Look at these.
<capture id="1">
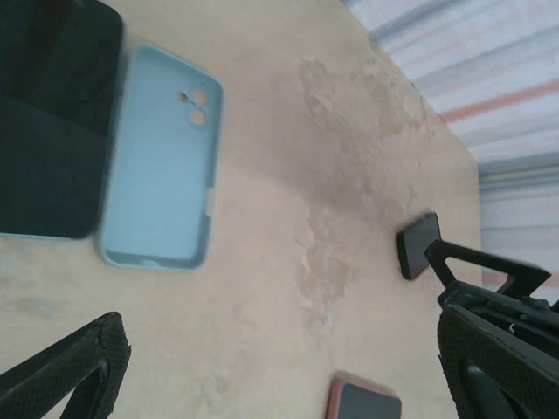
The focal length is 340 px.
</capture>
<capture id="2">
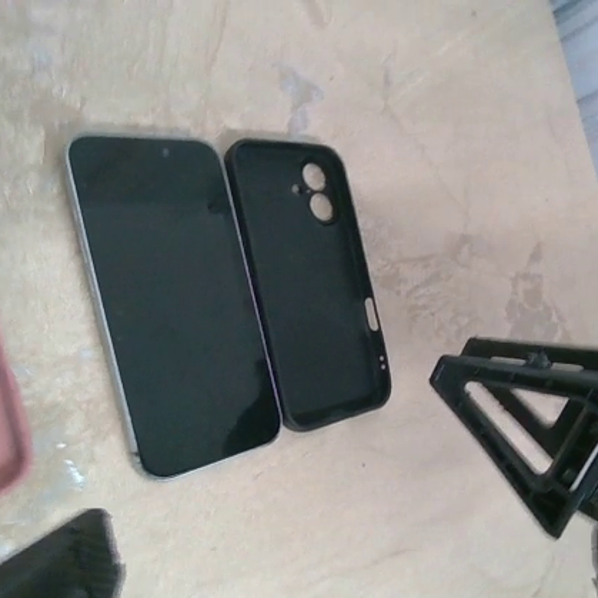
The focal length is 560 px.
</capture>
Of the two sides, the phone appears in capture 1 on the right.
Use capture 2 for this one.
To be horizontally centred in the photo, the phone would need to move right.
